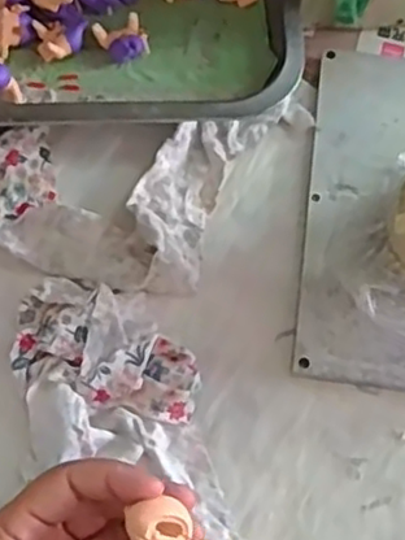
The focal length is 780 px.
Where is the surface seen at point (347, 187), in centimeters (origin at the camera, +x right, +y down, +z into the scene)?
(8.2, -4.6, 44.6)

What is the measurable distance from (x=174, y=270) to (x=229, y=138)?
0.313 feet

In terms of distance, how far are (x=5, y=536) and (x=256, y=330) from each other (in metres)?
0.167

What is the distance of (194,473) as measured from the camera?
1.290 feet

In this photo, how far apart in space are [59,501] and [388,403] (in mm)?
180

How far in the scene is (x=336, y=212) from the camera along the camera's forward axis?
1.447ft

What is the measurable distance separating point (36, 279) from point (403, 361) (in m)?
0.199

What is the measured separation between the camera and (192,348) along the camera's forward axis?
41.6cm

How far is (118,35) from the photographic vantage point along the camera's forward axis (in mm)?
454

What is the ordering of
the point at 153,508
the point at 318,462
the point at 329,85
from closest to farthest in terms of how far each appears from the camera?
1. the point at 153,508
2. the point at 318,462
3. the point at 329,85

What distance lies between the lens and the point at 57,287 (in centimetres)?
41.5

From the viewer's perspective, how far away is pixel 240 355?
41.8 cm

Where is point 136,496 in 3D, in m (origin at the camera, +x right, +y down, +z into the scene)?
(-0.029, 0.099, 0.336)

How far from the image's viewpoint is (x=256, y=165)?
0.459m

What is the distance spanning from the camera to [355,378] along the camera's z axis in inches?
16.08

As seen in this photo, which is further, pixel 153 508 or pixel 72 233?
pixel 72 233

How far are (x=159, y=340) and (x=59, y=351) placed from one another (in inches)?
2.04

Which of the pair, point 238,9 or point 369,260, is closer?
point 369,260

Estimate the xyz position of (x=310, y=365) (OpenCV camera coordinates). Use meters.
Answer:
(0.057, 0.050, 0.409)

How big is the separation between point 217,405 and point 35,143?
17.7 centimetres

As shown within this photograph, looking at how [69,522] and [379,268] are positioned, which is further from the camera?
[379,268]

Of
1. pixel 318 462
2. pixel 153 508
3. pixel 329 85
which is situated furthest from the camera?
pixel 329 85

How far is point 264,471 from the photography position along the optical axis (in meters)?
0.397
